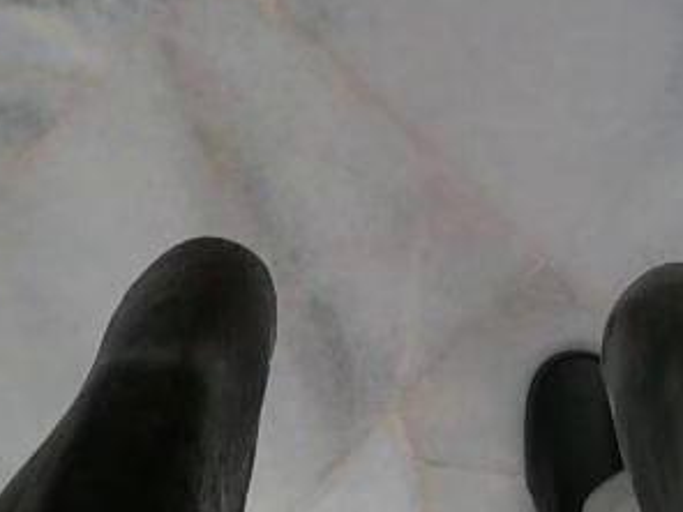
Q: What distance separates the spot at pixel (589,68) from the camera? (Unit: cm) Number only.
A: 62.1
Q: what is distance of the spot at pixel (670,330) to the camera
(Unit: cm) Number only.
A: 8.9
Q: how about the spot at pixel (192,28), is it farther than 80 cm from the camera
A: nope
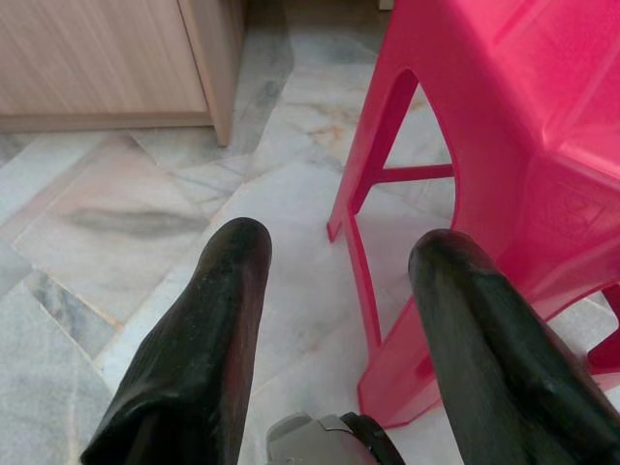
Q: What distance separates the spot at pixel (352,215) from the camera? (Unit: cm) Number only.
A: 57.3
Q: what is distance of the spot at pixel (294,255) to the camera
(Unit: cm) Number only.
A: 66.7
Q: how about the spot at pixel (285,33), is it farther than 200 cm from the camera
A: nope
